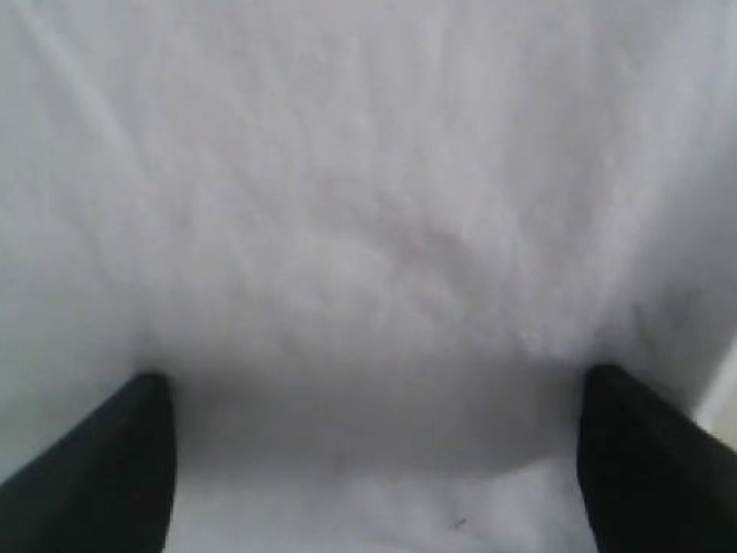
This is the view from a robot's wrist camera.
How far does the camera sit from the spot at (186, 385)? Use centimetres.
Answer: about 12.4 cm
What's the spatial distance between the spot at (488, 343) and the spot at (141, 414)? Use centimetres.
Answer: about 5.2 cm
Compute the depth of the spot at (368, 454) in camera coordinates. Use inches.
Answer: about 5.3 in
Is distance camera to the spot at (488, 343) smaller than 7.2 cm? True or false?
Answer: false
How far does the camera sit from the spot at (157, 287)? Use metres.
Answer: about 0.111 m
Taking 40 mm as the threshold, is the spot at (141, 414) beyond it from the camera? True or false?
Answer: true
